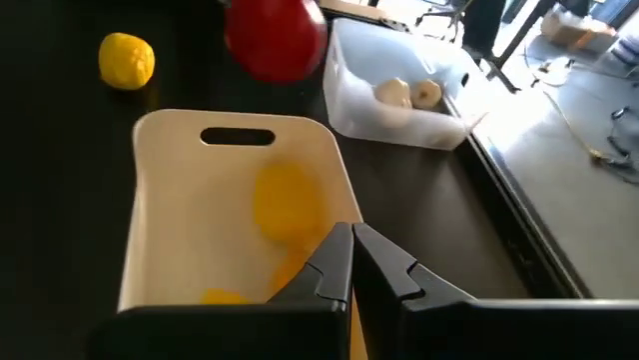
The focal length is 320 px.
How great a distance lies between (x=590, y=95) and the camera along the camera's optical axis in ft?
10.589

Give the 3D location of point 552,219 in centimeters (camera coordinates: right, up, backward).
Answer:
(128.3, -21.7, -181.0)

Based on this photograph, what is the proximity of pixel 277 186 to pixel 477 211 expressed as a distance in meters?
0.241

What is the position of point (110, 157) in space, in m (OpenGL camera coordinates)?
(-0.188, 0.020, -0.284)

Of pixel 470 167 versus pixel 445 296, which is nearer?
pixel 445 296

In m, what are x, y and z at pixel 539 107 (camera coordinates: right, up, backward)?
(1.832, 0.621, -2.741)

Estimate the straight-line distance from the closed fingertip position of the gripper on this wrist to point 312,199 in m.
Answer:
0.155

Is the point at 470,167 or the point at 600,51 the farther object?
the point at 600,51

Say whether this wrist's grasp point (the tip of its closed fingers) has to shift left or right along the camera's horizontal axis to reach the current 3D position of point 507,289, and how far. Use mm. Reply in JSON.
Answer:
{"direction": "right", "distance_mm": 167}

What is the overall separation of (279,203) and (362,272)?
0.183 metres

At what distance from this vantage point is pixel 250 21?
0.692 feet

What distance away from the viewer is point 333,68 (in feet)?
1.261

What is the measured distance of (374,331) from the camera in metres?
0.077

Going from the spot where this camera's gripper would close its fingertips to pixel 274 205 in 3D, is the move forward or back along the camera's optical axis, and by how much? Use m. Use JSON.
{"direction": "forward", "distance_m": 0.153}

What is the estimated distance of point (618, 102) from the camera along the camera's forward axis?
3.296 m

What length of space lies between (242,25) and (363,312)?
0.647ft

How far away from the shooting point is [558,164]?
7.283ft

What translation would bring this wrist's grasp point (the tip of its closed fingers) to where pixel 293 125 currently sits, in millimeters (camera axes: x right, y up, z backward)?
(-35, 62, -149)

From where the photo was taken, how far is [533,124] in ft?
8.246

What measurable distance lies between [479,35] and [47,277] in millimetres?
3418

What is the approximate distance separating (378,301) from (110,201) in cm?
26.1

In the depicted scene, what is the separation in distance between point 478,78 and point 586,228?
76.69 inches

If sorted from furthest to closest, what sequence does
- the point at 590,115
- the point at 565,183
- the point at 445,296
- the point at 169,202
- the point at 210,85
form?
the point at 590,115
the point at 565,183
the point at 210,85
the point at 169,202
the point at 445,296

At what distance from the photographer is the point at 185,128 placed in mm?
236

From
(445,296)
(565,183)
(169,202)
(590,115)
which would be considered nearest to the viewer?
(445,296)

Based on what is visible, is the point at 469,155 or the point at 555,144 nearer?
the point at 469,155

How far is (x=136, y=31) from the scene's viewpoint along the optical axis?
0.414 metres
